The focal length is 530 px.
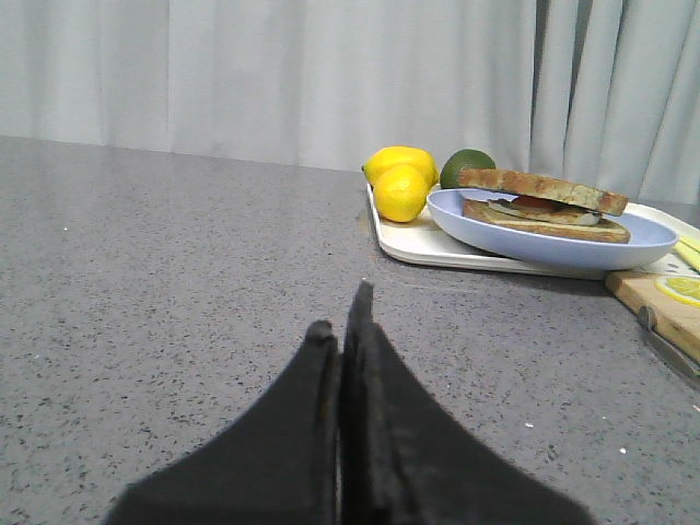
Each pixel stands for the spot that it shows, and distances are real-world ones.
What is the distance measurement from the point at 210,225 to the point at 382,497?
458mm

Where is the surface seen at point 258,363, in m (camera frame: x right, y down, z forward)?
(-0.051, 0.069, 0.295)

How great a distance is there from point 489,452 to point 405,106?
2.411 ft

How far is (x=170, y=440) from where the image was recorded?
9.17 inches

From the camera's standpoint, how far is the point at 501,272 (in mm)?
468

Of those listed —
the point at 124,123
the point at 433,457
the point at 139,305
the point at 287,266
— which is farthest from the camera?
the point at 124,123

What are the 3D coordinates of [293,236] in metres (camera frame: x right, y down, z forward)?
(-0.053, -0.001, 0.496)

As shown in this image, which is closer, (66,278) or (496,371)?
(496,371)

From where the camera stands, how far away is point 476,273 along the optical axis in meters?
0.460

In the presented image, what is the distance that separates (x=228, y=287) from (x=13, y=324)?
0.421 ft

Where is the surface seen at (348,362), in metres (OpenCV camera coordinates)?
(0.000, 0.025, 0.106)

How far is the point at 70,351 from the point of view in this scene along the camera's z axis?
28.7cm

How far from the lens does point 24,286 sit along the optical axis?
1.151 feet

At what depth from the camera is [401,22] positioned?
0.726m

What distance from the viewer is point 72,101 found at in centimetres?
74.3

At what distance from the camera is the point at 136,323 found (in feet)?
1.053

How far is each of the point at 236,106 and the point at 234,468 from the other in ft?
2.420

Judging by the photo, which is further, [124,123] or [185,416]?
[124,123]

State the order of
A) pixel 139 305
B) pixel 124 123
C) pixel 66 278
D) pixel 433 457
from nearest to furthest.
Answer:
1. pixel 433 457
2. pixel 139 305
3. pixel 66 278
4. pixel 124 123

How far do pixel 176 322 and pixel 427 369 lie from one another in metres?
0.153

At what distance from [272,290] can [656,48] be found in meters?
0.679

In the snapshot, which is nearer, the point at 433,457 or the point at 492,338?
the point at 433,457

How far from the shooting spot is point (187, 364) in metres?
0.287
